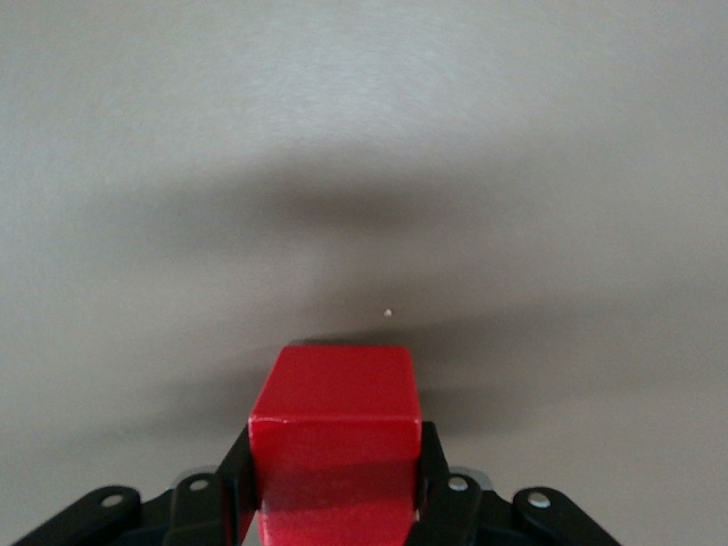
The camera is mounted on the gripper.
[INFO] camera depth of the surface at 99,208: 15.4 cm.
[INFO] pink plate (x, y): Not in view.
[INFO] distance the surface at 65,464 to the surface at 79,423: 2.2 cm.
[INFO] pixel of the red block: 337,415
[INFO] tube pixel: No tube visible.
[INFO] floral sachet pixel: No floral sachet in view.
